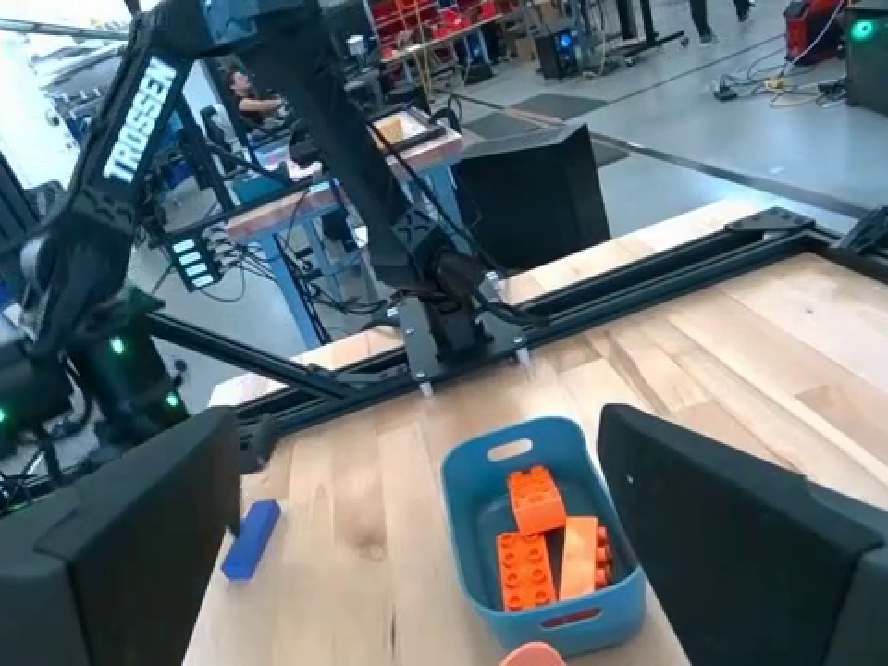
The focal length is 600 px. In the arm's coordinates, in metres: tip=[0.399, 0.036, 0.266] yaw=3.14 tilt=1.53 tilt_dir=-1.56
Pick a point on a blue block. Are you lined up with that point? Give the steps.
Blue block: at (245, 555)
Spot straight below the gripper: below the picture
Offset right in the picture ≈ -0.221 m
Offset up in the picture ≈ 0.290 m
Picture right, in the arm's axes = (cos(yaw), sin(yaw)) = (cos(3.14), sin(3.14)) = (-1.000, 0.002)
Picture up, in the arm's axes = (-sin(yaw), cos(yaw)) = (-0.002, -1.000)
Move = offset right * picture right + offset up * picture up = -0.221 * (-1.000, 0.002) + 0.290 * (-0.002, -1.000) = (0.220, -0.290) m
Target = tip + move = (0.399, 0.036) + (0.220, -0.290) = (0.619, -0.254) m
Length of the move = sqrt(0.220^2 + (-0.290)^2) = 0.364 m
Lined up (within 0.02 m)? 0.364 >= 0.02, so no
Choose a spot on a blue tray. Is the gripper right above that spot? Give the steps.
Blue tray: at (589, 622)
Spot straight below the gripper: below the picture
Offset right in the picture ≈ 0.023 m
Offset up in the picture ≈ 0.133 m
Picture right, in the arm's axes = (cos(yaw), sin(yaw)) = (cos(3.14), sin(3.14)) = (-1.000, 0.002)
Picture up, in the arm's axes = (-sin(yaw), cos(yaw)) = (-0.002, -1.000)
Move = offset right * picture right + offset up * picture up = 0.023 * (-1.000, 0.002) + 0.133 * (-0.002, -1.000) = (-0.023, -0.133) m
Target = tip + move = (0.399, 0.036) + (-0.023, -0.133) = (0.376, -0.097) m
Length of the move = sqrt((-0.023)^2 + (-0.133)^2) = 0.135 m
Lined up (within 0.02 m)? 0.135 >= 0.02, so no
